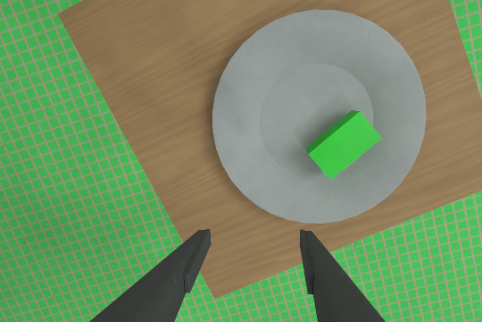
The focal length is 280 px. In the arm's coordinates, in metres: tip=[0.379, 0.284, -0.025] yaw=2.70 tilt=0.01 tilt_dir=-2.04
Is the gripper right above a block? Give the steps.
Block: pixel (343, 143)
Where the gripper would land: (261, 190)
Offset right in the image ≈ 0.056 m
Offset up in the image ≈ 0.038 m
Image right, in the arm's axes = (cos(yaw), sin(yaw)) = (cos(2.70), sin(2.70)) = (-0.904, 0.427)
Image up, in the arm's axes = (-sin(yaw), cos(yaw)) = (-0.427, -0.904)
Move = offset right * image right + offset up * image up = 0.056 * (-0.904, 0.427) + 0.038 * (-0.427, -0.904) = (-0.067, -0.010) m
Goal = tip + move = (0.379, 0.284) + (-0.067, -0.010) = (0.312, 0.274) m
Length of the move = sqrt((-0.067)^2 + (-0.010)^2) = 0.068 m
Lined up (within 0.02 m)? 0.068 >= 0.02, so no
